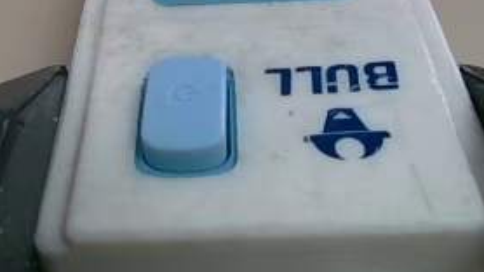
- grip width for the blue switch: 0.011 m
